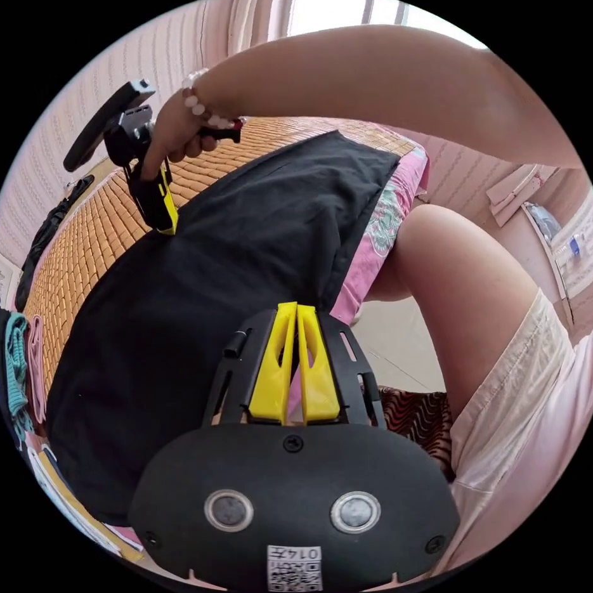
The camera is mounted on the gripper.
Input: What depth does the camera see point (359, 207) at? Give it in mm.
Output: approx. 246 mm
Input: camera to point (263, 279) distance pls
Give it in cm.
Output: approx. 19.0 cm
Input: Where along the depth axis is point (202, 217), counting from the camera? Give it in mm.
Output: approx. 226 mm
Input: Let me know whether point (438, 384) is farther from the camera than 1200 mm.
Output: no
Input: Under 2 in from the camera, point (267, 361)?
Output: no
